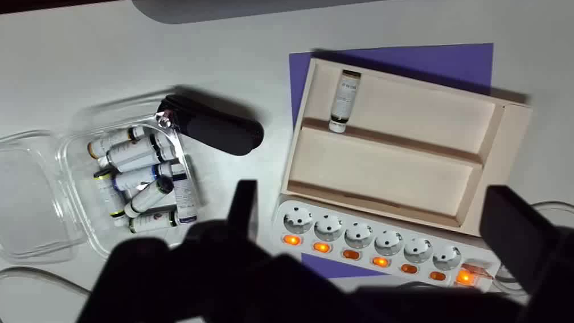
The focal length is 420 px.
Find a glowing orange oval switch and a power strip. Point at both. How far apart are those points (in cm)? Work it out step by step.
Glowing orange oval switch: at (290, 240), depth ≈ 55.6 cm
Power strip: at (429, 255), depth ≈ 56.8 cm
Offset in the image plane ≈ 19.1 cm
Depth offset = 56.8 - 55.6 = 1.2 cm
Straight-line distance = √(offset in the image plane² + depth offset²) = √(19.1² + 1.2²) = 19.1 cm
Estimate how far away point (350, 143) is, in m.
0.554
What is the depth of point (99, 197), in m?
0.568
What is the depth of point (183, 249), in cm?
11.7
